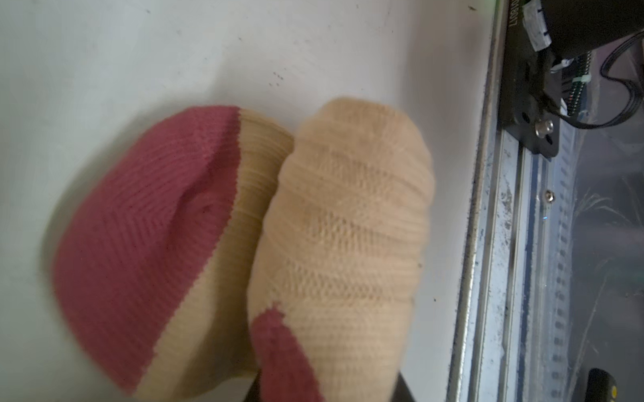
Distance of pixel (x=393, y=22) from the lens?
14 cm
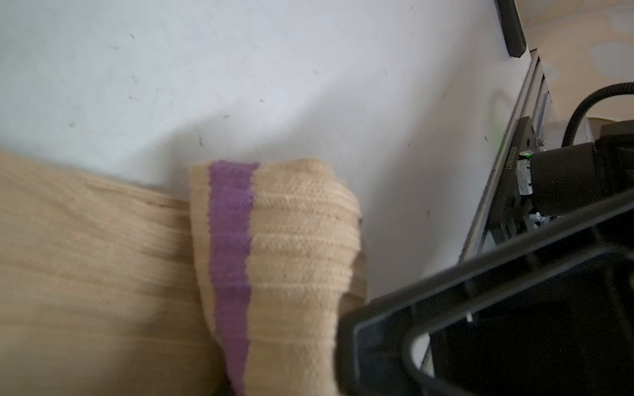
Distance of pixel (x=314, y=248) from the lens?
8 cm
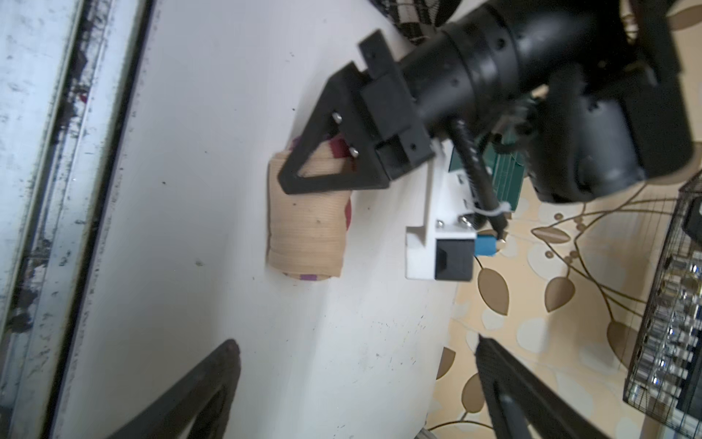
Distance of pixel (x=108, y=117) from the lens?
12 cm
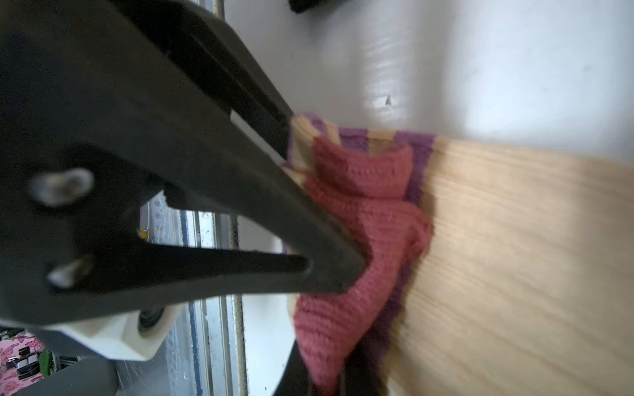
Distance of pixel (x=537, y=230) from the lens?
5 cm
